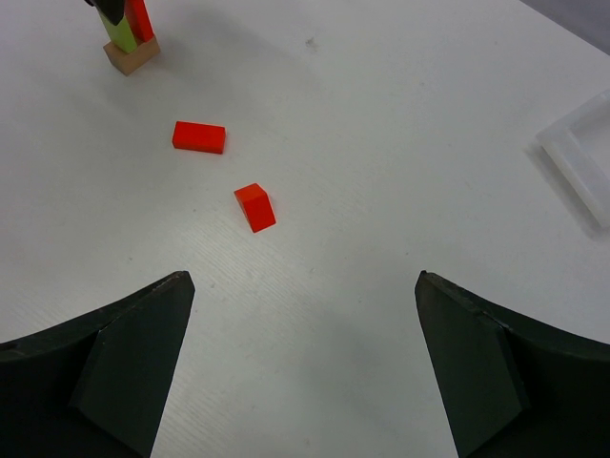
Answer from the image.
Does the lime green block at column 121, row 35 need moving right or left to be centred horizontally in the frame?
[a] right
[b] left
[a] right
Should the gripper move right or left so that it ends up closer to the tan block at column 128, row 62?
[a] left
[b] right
[a] left
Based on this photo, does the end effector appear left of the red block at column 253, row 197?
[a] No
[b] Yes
[a] No
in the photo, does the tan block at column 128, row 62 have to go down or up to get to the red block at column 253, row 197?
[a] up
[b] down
[b] down
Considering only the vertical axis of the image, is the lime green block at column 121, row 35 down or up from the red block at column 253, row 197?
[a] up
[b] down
[a] up
